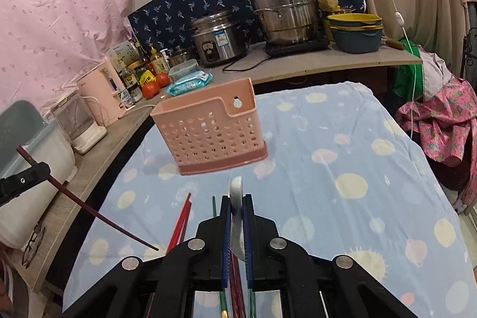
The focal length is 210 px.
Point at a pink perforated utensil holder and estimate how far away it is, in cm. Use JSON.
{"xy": [210, 128], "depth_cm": 36.5}
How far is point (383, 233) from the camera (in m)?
0.219
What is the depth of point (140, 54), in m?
1.103
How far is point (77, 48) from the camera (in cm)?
74.3
